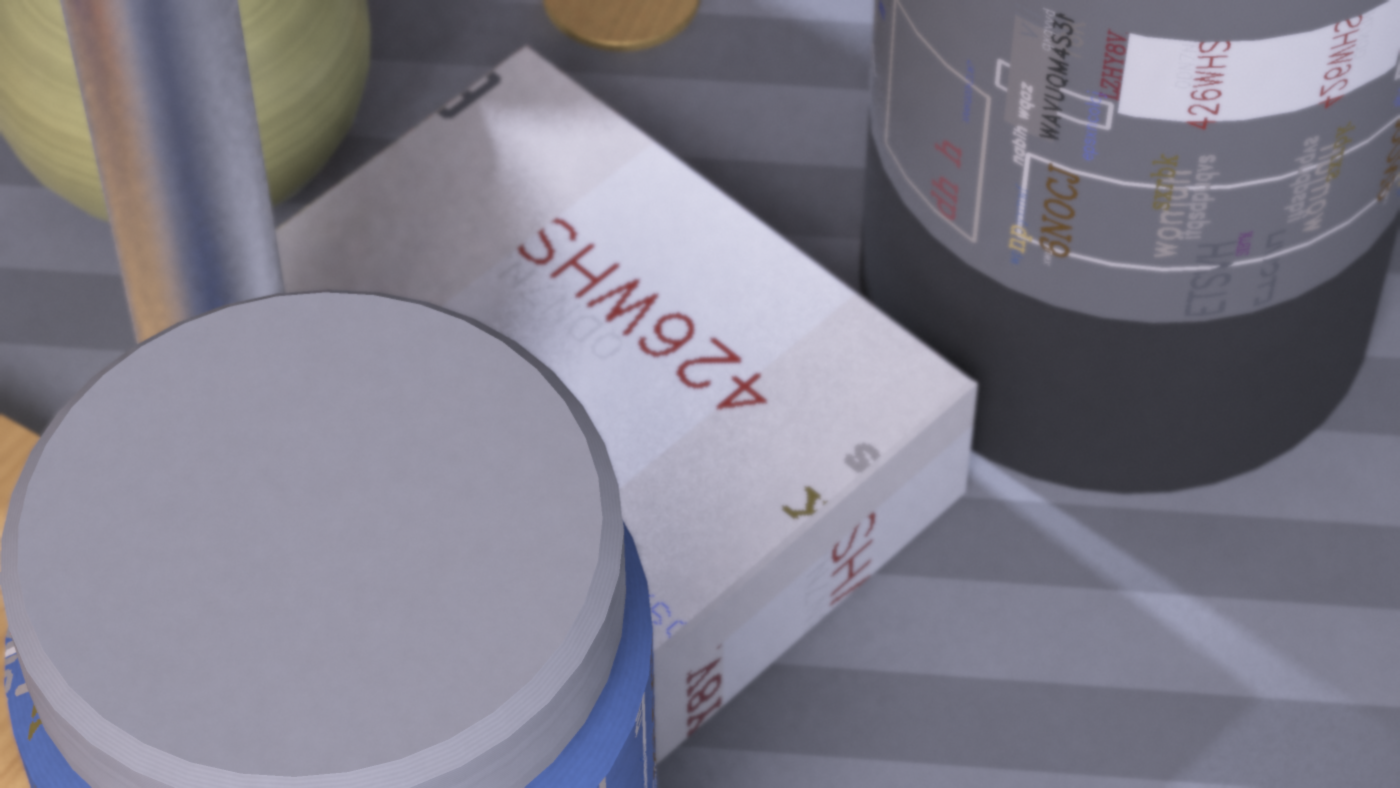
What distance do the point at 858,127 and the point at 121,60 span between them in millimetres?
179

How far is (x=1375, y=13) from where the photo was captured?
406 mm

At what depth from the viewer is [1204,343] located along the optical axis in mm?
450

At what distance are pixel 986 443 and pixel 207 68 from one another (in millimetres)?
152

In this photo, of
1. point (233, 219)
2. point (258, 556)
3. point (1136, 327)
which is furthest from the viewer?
point (1136, 327)

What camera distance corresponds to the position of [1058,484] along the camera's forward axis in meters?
0.48

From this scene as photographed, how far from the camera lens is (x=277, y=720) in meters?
0.31

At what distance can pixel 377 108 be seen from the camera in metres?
0.52

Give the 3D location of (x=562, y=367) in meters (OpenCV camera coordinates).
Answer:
(-0.019, -0.004, 0.457)

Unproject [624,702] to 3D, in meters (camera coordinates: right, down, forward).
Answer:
(-0.007, 0.031, 0.334)

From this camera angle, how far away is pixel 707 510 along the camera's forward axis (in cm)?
44.3

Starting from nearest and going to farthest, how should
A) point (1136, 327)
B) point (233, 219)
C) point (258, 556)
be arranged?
point (258, 556), point (233, 219), point (1136, 327)

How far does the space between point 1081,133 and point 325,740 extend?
15.0cm

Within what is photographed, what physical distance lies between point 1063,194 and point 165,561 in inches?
5.93

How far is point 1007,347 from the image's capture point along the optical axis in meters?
0.46

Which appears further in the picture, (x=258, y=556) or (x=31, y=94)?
(x=31, y=94)

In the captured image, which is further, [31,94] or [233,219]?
[31,94]

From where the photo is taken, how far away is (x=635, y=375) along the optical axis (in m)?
0.46

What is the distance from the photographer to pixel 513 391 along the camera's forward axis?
1.095ft

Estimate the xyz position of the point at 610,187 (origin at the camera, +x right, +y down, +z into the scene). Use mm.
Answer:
(-13, -29, 476)

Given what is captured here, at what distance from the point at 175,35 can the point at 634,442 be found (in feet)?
0.36

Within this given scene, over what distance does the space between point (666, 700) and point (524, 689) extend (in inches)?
5.05

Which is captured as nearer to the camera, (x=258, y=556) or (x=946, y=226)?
(x=258, y=556)
